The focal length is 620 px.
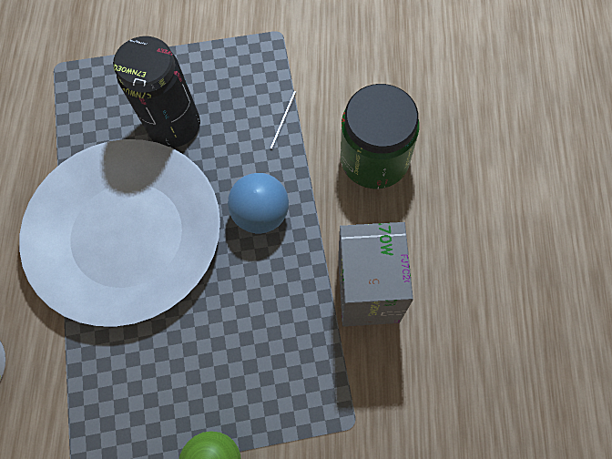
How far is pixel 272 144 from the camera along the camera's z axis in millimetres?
739

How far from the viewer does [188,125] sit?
0.714 meters

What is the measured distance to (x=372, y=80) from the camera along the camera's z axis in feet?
2.520

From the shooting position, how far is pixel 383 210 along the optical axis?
710mm

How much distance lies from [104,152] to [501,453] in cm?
54.6

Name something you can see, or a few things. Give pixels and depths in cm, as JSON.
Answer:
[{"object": "ball", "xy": [258, 203], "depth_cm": 64.8}, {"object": "plate", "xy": [119, 232], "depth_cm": 70.8}, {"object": "box", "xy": [373, 273], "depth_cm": 56.6}]

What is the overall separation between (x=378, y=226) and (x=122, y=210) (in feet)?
1.016

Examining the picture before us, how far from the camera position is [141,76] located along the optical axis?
62.0 centimetres

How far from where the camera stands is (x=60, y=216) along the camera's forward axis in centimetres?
71.1

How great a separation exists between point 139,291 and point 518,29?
1.877 ft

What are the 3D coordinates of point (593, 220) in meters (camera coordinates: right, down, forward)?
(0.334, -0.010, 0.697)

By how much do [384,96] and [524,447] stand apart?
39.0 centimetres

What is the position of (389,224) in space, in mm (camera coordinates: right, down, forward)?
(79, -5, 581)

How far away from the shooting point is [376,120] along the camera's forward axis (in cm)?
63.2

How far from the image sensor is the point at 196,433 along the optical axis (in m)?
0.636
